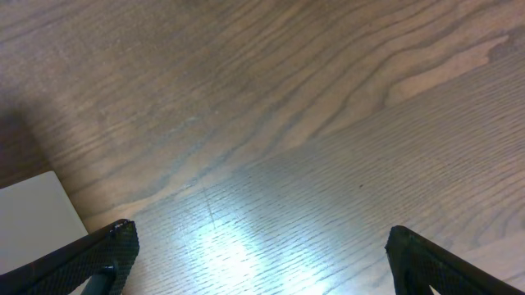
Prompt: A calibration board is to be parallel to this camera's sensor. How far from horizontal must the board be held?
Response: 11°

